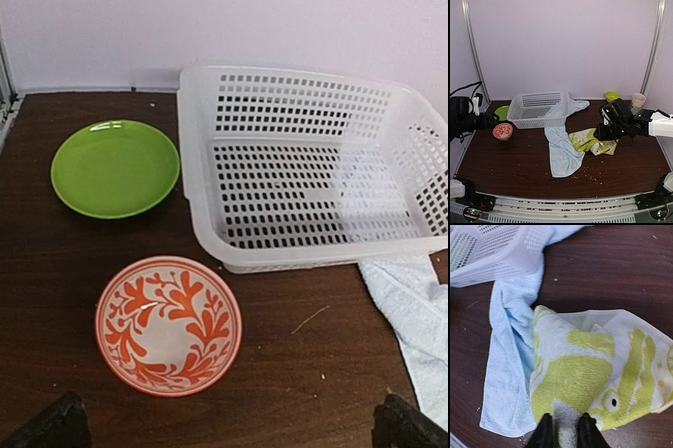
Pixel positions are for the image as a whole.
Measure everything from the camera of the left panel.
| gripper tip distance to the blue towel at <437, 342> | 34.1 centimetres |
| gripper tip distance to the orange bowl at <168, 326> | 21.8 centimetres |
